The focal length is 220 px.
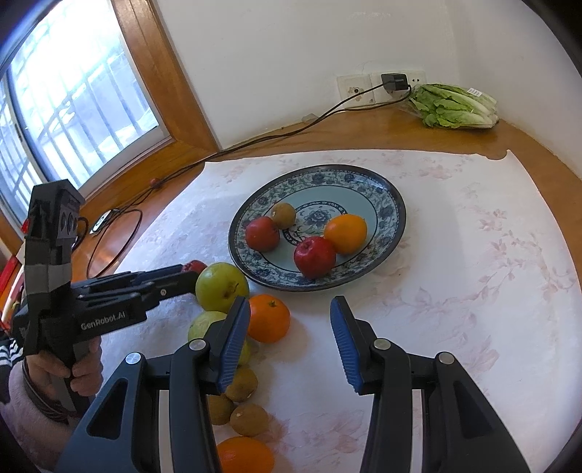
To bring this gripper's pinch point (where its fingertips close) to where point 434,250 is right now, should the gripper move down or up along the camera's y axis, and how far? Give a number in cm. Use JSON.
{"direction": "up", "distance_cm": 3.4}

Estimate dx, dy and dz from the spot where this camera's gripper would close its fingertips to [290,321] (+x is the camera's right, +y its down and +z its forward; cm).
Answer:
(-0.2, 2.0, 3.7)

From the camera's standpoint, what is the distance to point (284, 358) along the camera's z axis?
14.7cm

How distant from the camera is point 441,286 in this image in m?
0.144

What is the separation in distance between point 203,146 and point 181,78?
190 millimetres

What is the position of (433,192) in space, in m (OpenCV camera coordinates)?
(0.160, -0.062, 0.211)

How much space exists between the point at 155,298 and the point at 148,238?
22.6 centimetres

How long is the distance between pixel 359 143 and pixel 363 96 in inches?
9.40

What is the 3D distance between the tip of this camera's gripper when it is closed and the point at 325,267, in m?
0.048

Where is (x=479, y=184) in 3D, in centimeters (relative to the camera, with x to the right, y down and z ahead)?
(23.1, -7.7, 19.5)

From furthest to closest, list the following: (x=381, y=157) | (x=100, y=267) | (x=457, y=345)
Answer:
(x=100, y=267) → (x=381, y=157) → (x=457, y=345)

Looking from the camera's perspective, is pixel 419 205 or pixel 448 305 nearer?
pixel 448 305

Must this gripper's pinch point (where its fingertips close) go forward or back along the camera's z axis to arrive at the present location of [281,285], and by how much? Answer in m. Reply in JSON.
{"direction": "forward", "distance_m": 0.042}

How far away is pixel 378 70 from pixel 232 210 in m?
0.509

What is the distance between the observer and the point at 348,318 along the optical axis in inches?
3.76

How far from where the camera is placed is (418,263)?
0.164 metres

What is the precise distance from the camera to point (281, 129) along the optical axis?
49.6cm

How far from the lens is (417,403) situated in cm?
9.6

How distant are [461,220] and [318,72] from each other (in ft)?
1.535

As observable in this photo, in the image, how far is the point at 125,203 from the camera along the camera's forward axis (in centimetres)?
53.2

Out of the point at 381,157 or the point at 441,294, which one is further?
the point at 381,157

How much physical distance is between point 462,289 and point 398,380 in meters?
0.128

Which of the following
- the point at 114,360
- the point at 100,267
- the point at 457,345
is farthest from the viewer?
the point at 100,267

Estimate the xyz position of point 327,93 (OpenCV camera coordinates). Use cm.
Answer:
(8.8, -37.6, 45.1)

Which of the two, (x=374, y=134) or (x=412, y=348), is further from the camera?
(x=374, y=134)

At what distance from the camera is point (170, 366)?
6.3 cm

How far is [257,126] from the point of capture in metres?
0.496
